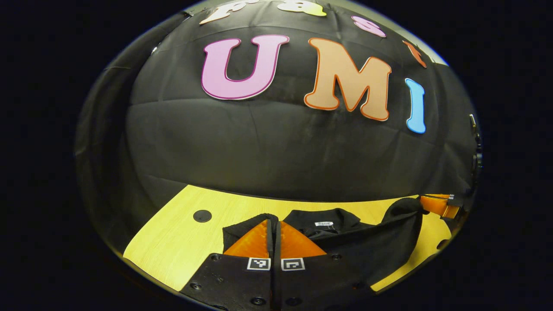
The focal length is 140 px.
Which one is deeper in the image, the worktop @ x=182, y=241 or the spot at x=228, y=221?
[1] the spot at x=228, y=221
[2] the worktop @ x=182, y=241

1

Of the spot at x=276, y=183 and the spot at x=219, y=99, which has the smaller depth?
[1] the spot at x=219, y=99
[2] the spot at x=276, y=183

1

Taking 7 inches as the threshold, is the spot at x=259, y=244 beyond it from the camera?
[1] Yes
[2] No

2

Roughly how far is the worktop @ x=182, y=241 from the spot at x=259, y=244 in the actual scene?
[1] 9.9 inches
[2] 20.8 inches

1

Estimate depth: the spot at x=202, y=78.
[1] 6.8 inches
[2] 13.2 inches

2

